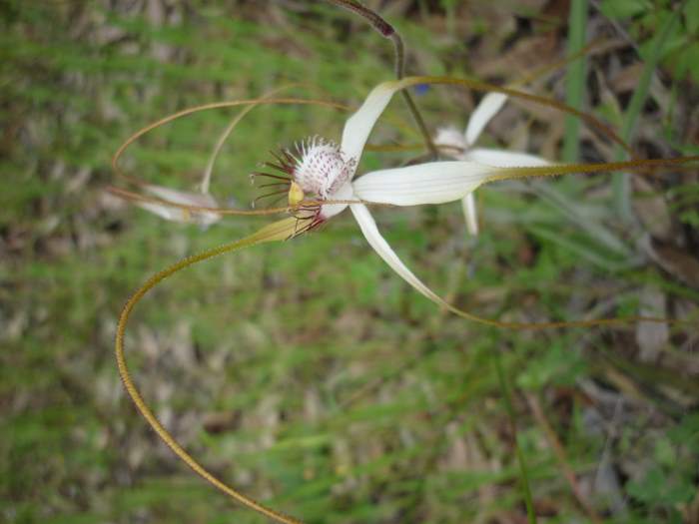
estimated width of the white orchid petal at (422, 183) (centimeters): 0.8
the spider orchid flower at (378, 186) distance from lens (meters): 0.203
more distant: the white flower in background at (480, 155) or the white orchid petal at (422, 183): white flower in background
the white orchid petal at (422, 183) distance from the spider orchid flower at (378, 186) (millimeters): 12
